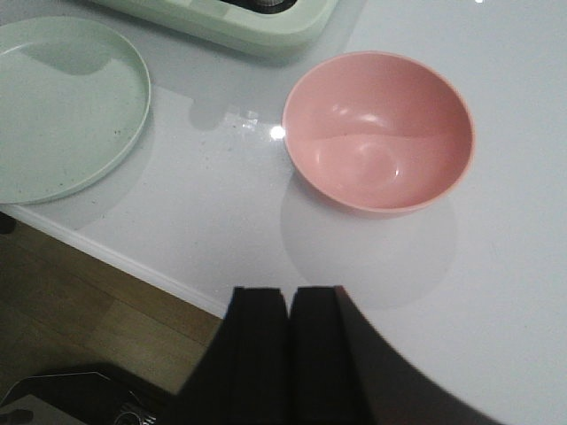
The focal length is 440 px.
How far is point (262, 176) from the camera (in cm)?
35.6
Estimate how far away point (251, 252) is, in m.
0.33
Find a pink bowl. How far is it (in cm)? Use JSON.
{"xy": [381, 135], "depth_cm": 36.0}
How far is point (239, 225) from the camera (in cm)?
33.7
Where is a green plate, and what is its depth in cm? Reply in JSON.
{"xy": [75, 79], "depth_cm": 38.5}
